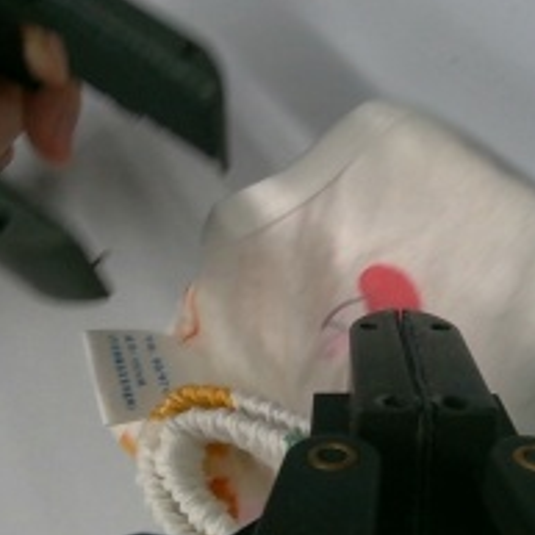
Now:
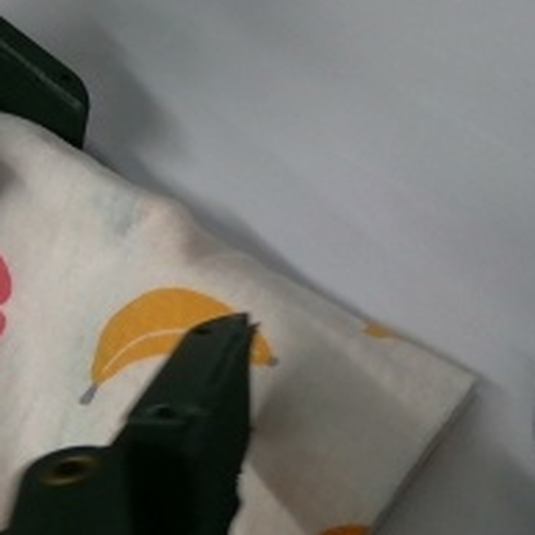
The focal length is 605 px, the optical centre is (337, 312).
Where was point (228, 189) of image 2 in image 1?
out of view
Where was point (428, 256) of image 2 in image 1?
out of view
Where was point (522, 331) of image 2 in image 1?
out of view
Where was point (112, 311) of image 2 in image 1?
out of view
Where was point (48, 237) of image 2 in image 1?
[481, 270]
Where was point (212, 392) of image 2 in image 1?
on the gripper
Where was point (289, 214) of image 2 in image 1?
out of view
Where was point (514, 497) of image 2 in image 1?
out of view
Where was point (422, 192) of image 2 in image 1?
out of view
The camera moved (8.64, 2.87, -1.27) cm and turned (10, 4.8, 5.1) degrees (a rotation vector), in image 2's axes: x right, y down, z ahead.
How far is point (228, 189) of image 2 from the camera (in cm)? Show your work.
Match in image 1: out of view, so can't triangulate
Depth ≈ 15.9 cm
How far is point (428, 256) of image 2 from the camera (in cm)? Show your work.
Match in image 1: out of view, so can't triangulate
Depth ≈ 12.9 cm
